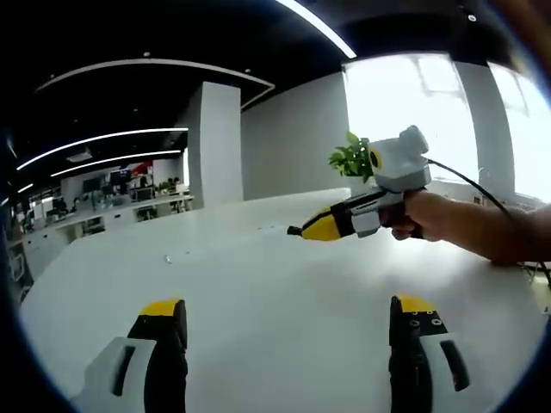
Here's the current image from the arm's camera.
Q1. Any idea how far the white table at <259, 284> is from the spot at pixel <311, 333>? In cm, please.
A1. Close to 10.4 centimetres.

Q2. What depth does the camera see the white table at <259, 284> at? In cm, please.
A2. 22.4 centimetres or so.

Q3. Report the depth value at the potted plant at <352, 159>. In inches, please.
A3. Estimated at 33.0 inches.

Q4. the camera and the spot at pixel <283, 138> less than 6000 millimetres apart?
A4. Yes

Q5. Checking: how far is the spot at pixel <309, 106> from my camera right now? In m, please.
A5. Its depth is about 2.450 metres.

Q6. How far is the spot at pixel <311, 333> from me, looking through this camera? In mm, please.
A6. Depth: 138 millimetres.

